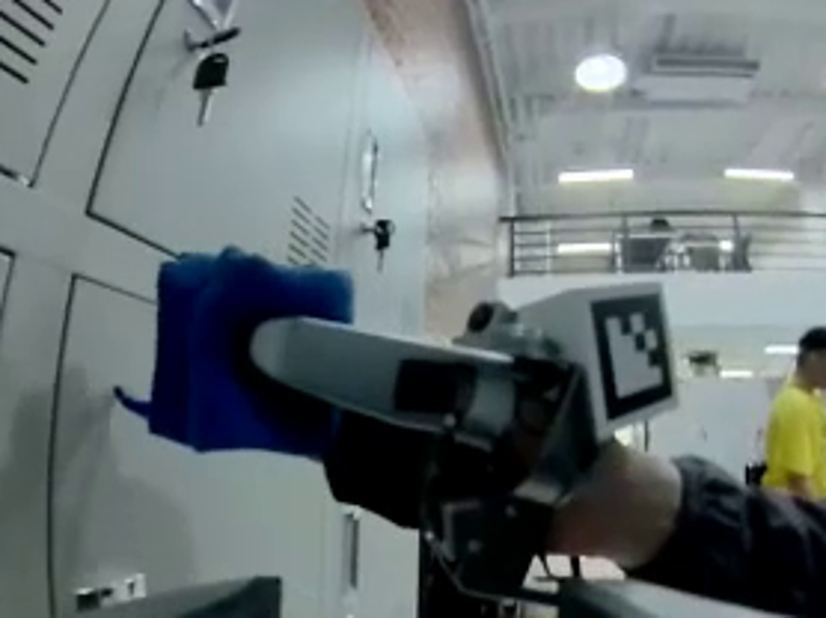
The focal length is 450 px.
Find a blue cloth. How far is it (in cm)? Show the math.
Position in the image: (212, 402)
Endpoints: (216, 451), (260, 260)
Span in the image = √((260 - 216)² + (451 - 260)²) = 196 px
Physical span ≈ 6.9 cm
Depth = focal length × physical span / span in the image = 450 × 6.9 / 196 = 15.8 cm
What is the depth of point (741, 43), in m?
3.171
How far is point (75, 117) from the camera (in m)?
0.163
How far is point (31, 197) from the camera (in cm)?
14.9
